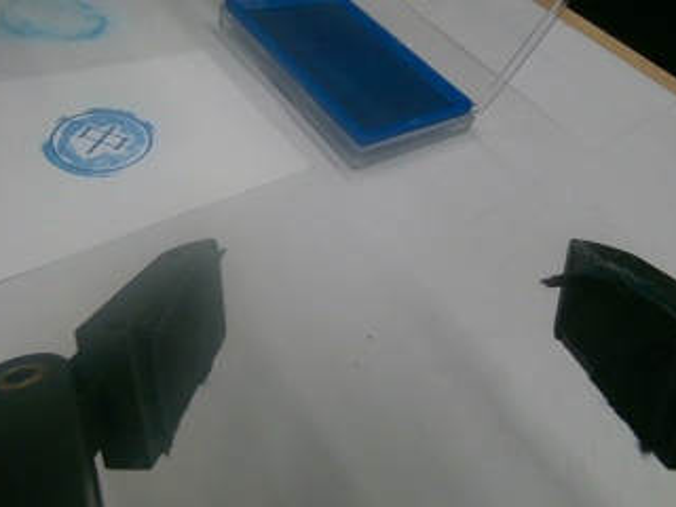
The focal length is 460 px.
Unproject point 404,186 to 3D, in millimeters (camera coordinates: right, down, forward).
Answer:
(33, -32, 223)

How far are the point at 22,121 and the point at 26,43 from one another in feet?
0.199

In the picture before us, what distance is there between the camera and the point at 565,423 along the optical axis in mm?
163

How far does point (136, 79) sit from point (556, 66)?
29.9cm

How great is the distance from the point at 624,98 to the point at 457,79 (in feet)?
0.478

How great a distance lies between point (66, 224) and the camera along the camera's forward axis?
0.171 meters

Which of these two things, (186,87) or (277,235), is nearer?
(277,235)

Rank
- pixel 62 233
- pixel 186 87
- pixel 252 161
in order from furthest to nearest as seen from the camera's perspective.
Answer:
1. pixel 186 87
2. pixel 252 161
3. pixel 62 233

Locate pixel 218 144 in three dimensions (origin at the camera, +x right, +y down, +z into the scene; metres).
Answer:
(-0.055, -0.050, 0.213)

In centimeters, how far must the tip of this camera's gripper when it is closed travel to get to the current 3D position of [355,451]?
6.3

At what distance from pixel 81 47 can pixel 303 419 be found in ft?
0.713

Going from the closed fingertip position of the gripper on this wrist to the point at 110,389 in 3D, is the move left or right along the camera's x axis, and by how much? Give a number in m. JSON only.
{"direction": "left", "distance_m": 0.044}

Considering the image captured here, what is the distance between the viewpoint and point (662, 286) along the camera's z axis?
2.84 inches

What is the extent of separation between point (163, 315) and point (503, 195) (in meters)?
0.204

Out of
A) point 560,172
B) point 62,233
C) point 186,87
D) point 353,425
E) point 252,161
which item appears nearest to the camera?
point 353,425

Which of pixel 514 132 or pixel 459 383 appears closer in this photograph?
pixel 459 383

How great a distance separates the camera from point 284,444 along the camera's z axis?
13.9 cm

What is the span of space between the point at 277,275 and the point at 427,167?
10.5cm

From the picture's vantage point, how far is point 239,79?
0.813 ft

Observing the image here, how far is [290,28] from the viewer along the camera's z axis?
263 millimetres

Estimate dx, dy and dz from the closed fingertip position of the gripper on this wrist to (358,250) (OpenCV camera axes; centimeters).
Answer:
(-0.4, -0.8, 8.0)

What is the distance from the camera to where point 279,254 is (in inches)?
7.19

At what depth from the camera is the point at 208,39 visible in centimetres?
26.5

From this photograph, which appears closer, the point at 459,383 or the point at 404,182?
the point at 459,383

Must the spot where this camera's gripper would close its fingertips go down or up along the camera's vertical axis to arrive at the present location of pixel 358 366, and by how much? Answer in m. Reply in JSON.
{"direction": "down", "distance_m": 0.033}

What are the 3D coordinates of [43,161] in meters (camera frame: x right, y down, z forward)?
(-0.118, -0.037, 0.187)

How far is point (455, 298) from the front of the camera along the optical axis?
0.187 m
